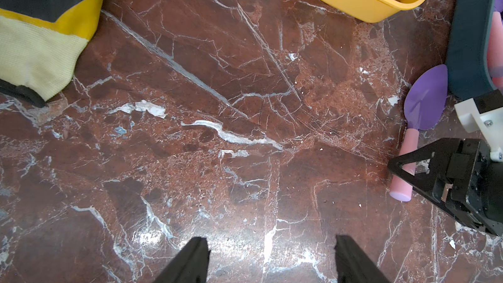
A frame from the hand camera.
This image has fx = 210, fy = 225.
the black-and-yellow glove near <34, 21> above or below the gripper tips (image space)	above
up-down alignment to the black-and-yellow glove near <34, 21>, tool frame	0.082m up
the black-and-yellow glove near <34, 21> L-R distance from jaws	0.227m left
